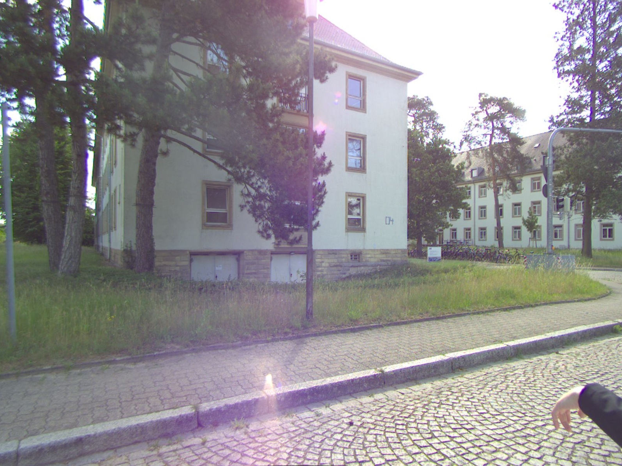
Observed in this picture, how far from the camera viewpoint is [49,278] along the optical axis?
9.32 metres

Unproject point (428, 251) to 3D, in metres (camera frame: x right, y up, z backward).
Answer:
(7.93, -1.18, -26.06)

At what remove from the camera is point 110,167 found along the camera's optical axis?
22.9 m

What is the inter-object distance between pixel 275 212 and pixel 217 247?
6.92 m

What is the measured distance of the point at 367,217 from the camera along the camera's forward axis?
23.4 meters

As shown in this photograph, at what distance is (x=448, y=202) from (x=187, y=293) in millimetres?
34900

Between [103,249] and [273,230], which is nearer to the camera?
[273,230]

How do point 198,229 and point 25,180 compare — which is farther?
point 25,180

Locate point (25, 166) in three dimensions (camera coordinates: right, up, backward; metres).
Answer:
(-30.47, 6.84, -40.48)

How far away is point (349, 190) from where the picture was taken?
2272 cm

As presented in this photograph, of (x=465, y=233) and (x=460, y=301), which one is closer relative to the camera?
(x=460, y=301)

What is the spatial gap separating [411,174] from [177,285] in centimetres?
3049

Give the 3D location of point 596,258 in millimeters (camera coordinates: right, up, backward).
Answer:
(19516, -1683, -26443)

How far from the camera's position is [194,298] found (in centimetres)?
767

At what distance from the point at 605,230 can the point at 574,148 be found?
32.6 metres

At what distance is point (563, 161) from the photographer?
1128 inches

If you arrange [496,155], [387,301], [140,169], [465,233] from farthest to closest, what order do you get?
1. [465,233]
2. [496,155]
3. [140,169]
4. [387,301]

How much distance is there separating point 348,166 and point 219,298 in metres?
16.0

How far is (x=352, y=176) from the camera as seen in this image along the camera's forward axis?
75.1 feet

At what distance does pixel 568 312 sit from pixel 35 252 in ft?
83.7

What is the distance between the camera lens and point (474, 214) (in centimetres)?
6629

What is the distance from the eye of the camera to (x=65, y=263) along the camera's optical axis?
11.1m

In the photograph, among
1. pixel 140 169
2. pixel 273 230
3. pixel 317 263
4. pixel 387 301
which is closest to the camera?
pixel 387 301
